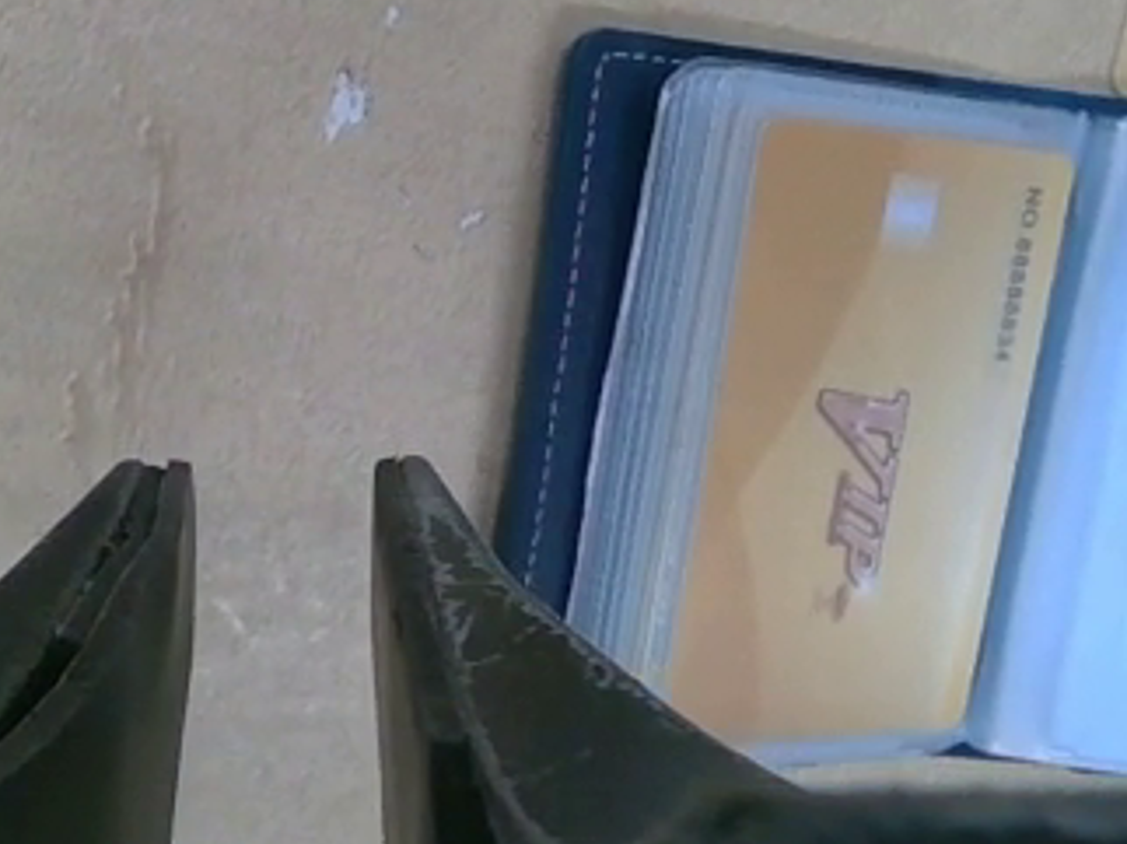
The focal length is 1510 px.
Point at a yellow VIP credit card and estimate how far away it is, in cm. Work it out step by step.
Location: (908, 225)
Edges: (801, 740), (922, 135)
Size in pixels = √((922 − 801)² + (740 − 135)²) = 617 px
Physical size ≈ 8.5 cm
Distance from the camera = focal length × physical size ÷ size in pixels = 1510 × 8.5 ÷ 617 = 20.8 cm
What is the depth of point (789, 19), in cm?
20.6
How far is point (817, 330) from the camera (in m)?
0.200
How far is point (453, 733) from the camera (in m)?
0.080
